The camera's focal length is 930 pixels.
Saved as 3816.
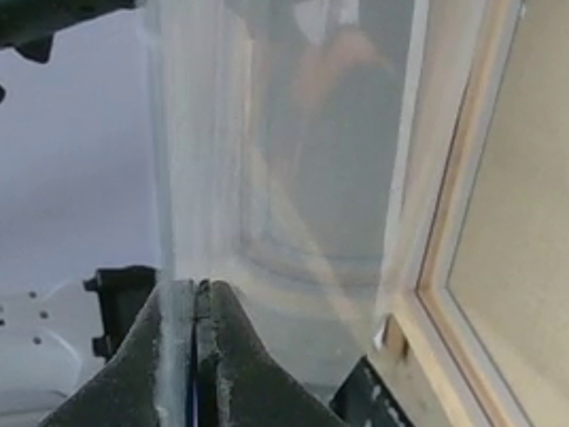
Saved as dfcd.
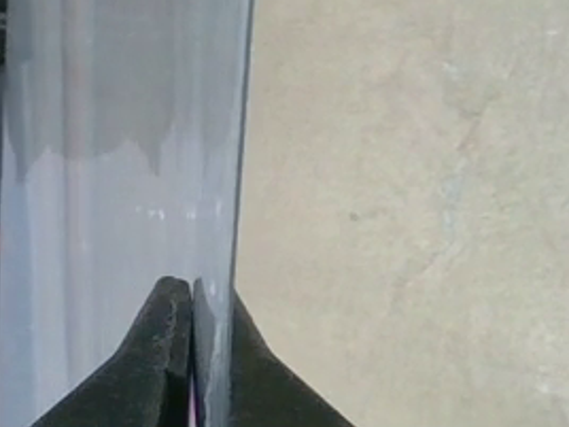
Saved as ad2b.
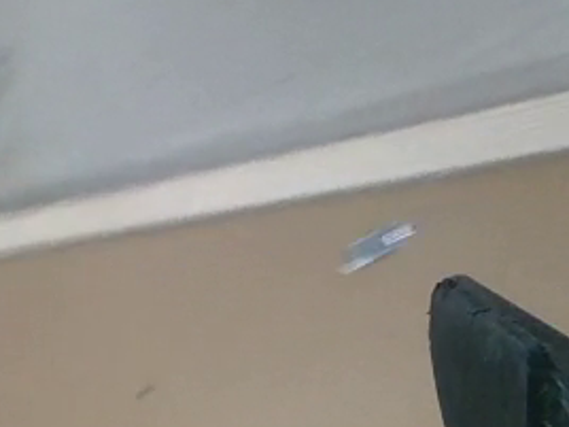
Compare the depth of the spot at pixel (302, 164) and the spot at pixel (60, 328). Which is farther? The spot at pixel (60, 328), I'd say.
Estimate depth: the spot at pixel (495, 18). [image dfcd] Maybe 199 mm.
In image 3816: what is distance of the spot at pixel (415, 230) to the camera Roughly 447 mm from the viewpoint.
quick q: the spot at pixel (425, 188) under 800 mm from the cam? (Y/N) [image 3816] Y
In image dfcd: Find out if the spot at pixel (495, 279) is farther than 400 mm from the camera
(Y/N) N
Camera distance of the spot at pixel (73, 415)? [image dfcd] I'd say 87 mm.
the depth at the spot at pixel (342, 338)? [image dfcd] It's 259 mm away.
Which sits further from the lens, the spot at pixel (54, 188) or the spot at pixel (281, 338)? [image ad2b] It's the spot at pixel (54, 188).
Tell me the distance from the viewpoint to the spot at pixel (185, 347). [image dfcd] Close to 110 mm.
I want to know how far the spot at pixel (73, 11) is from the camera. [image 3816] 349 mm from the camera.
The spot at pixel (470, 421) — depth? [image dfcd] The camera is 224 mm from the spot at pixel (470, 421).
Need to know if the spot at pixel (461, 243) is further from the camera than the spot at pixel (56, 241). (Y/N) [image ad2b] N
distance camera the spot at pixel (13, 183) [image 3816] Around 863 mm.
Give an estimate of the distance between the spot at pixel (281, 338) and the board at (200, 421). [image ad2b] I'd say 48 mm.
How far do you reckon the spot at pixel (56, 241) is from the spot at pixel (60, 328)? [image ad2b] Close to 36 mm.
